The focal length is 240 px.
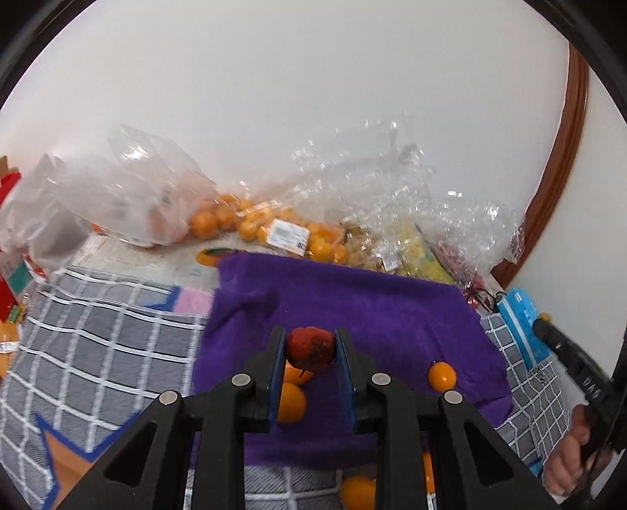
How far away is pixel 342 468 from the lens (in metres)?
0.146

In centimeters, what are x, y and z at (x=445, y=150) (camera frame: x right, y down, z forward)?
(25.6, -22.8, 35.7)

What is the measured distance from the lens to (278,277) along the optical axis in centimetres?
27.4

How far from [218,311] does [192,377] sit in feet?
0.196

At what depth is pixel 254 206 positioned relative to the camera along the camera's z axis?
0.339m

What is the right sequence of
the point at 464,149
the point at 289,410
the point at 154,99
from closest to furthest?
the point at 289,410 → the point at 154,99 → the point at 464,149

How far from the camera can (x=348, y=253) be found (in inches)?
13.82

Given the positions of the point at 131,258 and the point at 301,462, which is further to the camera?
the point at 131,258

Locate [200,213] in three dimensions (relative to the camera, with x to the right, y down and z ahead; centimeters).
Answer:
(-15.4, -8.3, 31.1)

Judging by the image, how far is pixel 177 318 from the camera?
214 mm

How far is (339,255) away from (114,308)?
0.295m

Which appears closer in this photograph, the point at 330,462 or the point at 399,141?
the point at 330,462

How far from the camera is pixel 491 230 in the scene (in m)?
0.288

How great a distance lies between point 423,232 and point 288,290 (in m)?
0.245

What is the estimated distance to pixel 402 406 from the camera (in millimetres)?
62

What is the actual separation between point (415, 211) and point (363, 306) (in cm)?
18.4

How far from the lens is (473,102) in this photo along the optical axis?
289mm

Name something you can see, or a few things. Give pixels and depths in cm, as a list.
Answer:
- checked cloth (110, 334): 16.8 cm
- purple towel (372, 310): 29.8 cm
- small orange (442, 376): 21.4 cm
- red fruit (310, 350): 10.4 cm
